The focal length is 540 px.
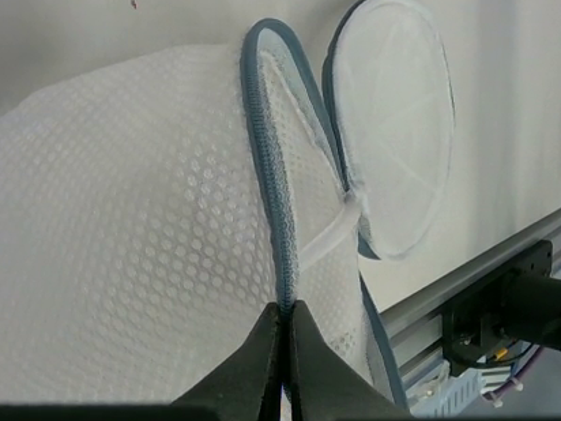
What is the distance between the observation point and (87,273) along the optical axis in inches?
5.89

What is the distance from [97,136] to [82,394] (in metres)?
0.076

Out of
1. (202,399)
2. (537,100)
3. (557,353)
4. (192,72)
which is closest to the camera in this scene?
(202,399)

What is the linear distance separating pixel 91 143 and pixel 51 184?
17 millimetres

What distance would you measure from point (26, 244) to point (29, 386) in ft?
0.141

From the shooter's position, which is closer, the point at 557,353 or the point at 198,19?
the point at 198,19

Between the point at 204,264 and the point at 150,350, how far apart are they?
0.098ft

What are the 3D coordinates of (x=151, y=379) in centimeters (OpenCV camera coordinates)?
(-3.6, 4.8, 14.8)

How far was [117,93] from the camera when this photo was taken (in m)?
0.171

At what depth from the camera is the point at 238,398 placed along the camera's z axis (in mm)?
81

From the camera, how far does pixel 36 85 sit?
8.25 inches

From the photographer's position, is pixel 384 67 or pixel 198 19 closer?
pixel 198 19

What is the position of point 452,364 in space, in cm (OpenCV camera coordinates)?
(14.8, 13.2, 44.6)

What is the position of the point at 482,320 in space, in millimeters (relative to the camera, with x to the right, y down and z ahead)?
(177, 96, 457)

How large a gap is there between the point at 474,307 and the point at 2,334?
0.388 metres

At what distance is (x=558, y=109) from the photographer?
21.60 inches

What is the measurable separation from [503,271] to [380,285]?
16.9 centimetres

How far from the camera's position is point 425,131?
1.286ft

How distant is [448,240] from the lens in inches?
17.06

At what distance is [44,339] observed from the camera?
155 mm

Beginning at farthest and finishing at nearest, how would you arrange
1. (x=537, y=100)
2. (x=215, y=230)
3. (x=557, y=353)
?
(x=557, y=353) > (x=537, y=100) > (x=215, y=230)

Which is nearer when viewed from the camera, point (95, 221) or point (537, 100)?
point (95, 221)

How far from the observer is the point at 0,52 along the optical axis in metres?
0.200
